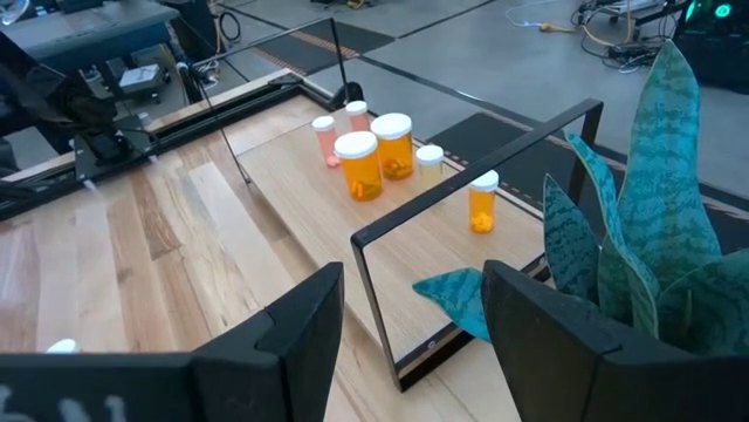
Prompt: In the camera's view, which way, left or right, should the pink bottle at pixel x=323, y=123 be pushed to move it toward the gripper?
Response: Right.

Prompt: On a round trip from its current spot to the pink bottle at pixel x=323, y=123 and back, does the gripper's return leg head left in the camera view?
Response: No.

